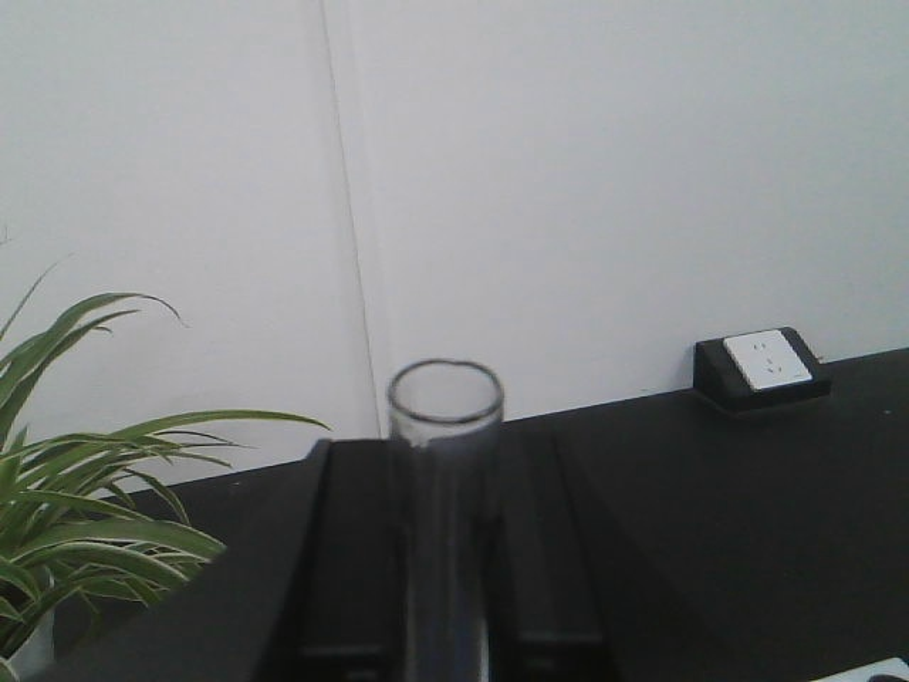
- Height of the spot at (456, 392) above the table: 16.1 inches
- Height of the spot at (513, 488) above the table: 15.6 inches
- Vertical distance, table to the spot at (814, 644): 0.0 inches
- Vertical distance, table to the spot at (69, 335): 10.8 inches
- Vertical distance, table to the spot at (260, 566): 15.7 inches
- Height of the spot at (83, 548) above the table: 7.1 inches
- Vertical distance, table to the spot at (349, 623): 15.6 inches
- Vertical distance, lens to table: 17.8 inches
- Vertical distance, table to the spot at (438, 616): 14.9 inches
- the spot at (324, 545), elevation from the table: 15.6 inches
